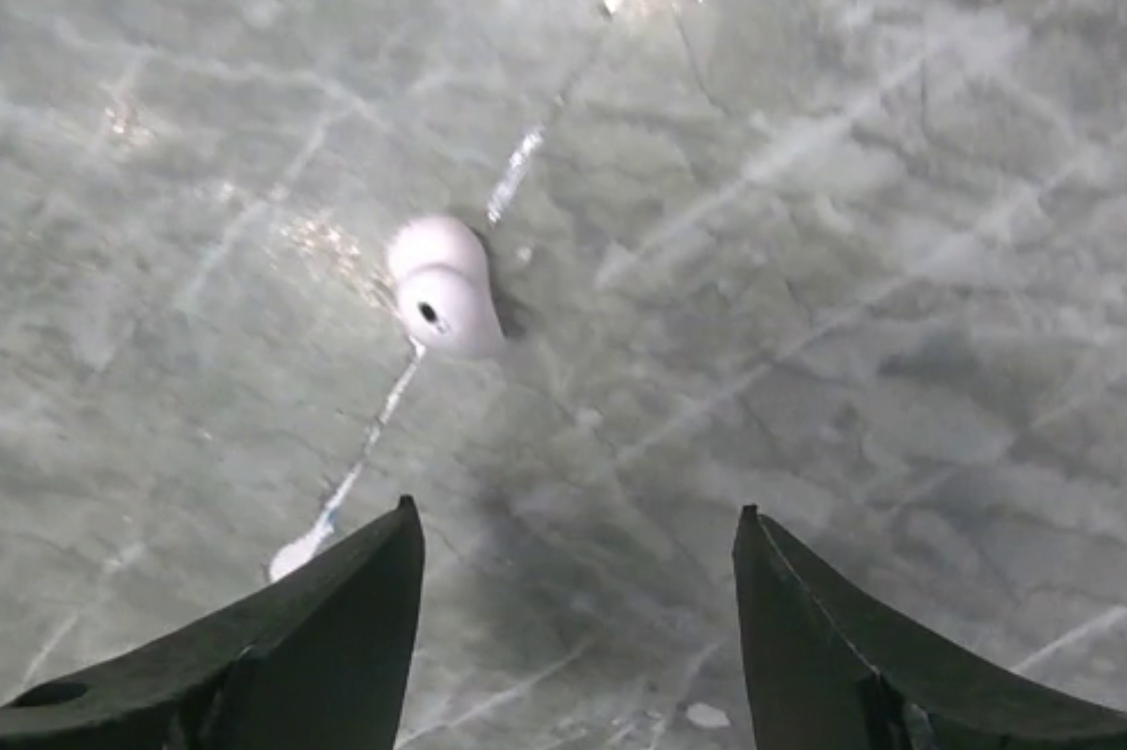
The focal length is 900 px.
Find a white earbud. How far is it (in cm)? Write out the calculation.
Pixel: (435, 254)
Endpoints: (397, 299), (487, 279)
Apparent span = √((487 − 397)² + (299 − 279)²) = 92 px
Actual span ≈ 1.6 cm
Distance = focal length × actual span / apparent span = 900 × 1.6 / 92 = 15.7 cm
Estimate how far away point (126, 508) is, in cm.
17.8
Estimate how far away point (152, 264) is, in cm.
16.4
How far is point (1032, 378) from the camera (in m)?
0.155
